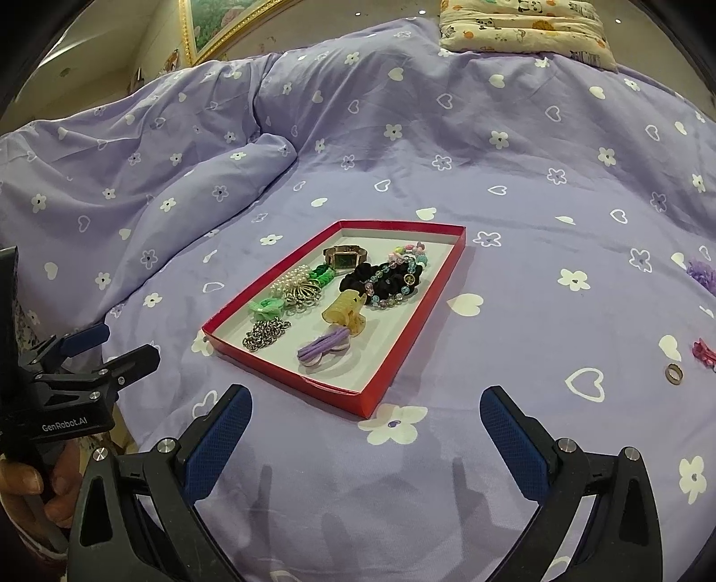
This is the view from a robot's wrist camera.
Please report the distance between the lens and the shallow red box at x=287, y=375. I need it in centimeters.
19.2
Depth to pixel x=391, y=118, please. I need it in centimeters.
52.5
What's the straight distance from the shallow red box at x=287, y=375 over to pixel x=383, y=79 in centimeters?
65.8
Is distance camera to pixel x=204, y=106 smaller than 30 centimetres? True or false?
False
Where along the depth axis is pixel x=426, y=465, counting from the camera in centimeters?
13.2
Find the depth of pixel x=383, y=79. I need it in centimeters.
48.0
Could you estimate how far pixel x=484, y=217 is from the camera in centimeters?
39.5
Would you say pixel x=524, y=283 or pixel x=322, y=191 is farther from the camera?
pixel x=322, y=191
